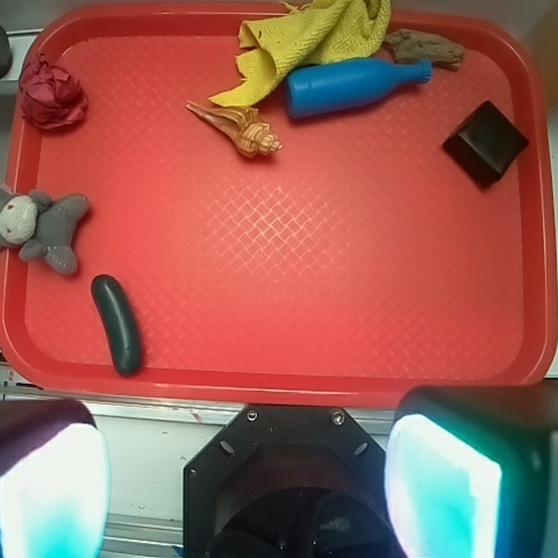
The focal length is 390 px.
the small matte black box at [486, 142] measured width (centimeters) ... 5
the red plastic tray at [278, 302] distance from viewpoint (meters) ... 0.29
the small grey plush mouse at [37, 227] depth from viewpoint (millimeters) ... 290
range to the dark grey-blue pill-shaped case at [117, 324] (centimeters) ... 28
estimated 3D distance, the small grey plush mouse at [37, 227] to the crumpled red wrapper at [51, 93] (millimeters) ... 104
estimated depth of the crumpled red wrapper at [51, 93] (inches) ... 11
